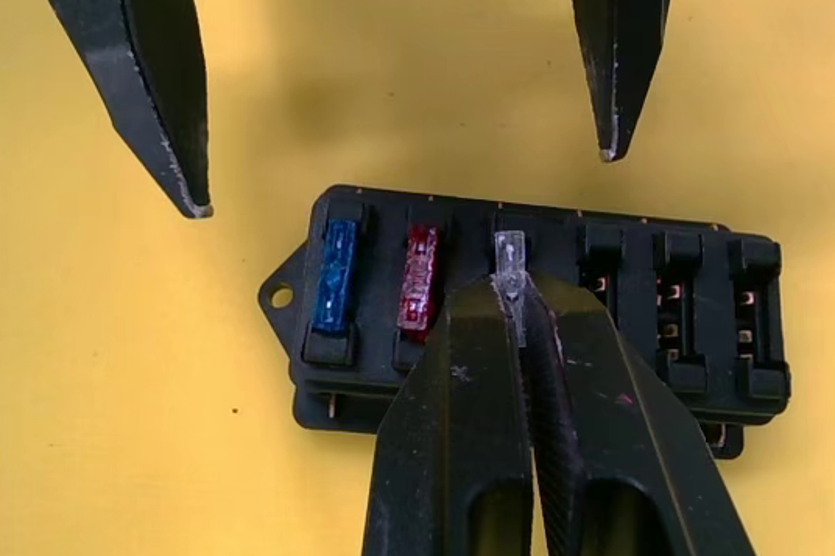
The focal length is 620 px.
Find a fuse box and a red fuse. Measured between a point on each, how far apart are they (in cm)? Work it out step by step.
Fuse box: pixel (556, 243), depth ≈ 12.6 cm
Red fuse: pixel (419, 282), depth ≈ 11.8 cm
Difference in the image plane ≈ 2.9 cm
Depth difference = 12.6 - 11.8 = 0.8 cm
Distance = sqrt(difference in the image plane^2 + depth difference^2) = sqrt(2.9^2 + 0.8^2) = 3.0 cm
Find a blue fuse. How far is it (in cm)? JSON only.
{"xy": [338, 285], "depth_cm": 11.6}
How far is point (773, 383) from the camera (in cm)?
12.1
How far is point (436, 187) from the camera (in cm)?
15.0
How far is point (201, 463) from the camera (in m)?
0.13
